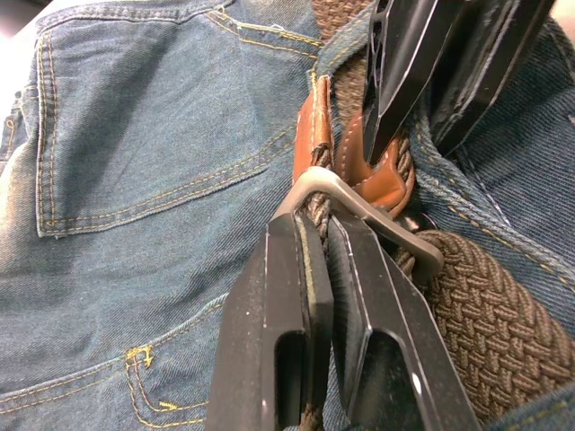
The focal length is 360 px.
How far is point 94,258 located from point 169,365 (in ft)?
0.311

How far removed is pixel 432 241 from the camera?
9.5 centimetres

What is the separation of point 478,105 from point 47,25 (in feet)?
0.964

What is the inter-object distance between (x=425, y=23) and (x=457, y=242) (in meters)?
0.058

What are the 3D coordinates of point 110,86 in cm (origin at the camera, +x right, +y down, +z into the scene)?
(-11.9, -8.7, 23.9)

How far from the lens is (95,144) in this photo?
0.754 ft

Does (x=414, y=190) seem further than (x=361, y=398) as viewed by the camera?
Yes

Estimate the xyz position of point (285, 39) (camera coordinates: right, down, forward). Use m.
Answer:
(-0.001, -0.092, 0.185)

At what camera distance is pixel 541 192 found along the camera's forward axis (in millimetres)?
102

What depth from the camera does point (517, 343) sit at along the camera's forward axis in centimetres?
8.0

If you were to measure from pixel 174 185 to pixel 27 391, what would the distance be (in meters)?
0.138

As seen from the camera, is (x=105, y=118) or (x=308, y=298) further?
(x=105, y=118)

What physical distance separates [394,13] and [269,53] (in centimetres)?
10.4

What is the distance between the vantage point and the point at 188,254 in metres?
0.179

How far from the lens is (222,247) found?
0.532 feet

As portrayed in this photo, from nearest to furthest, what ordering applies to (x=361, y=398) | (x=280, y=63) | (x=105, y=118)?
(x=361, y=398), (x=280, y=63), (x=105, y=118)

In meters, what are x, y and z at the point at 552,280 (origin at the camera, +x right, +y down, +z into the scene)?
(0.067, 0.017, 0.089)

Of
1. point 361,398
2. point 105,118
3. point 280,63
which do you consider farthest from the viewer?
point 105,118

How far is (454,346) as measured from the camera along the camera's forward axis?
0.089 m

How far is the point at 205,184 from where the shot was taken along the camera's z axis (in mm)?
190

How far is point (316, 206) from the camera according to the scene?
0.306 feet

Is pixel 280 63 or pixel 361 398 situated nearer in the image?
pixel 361 398

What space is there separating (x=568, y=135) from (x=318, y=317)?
9.6 cm
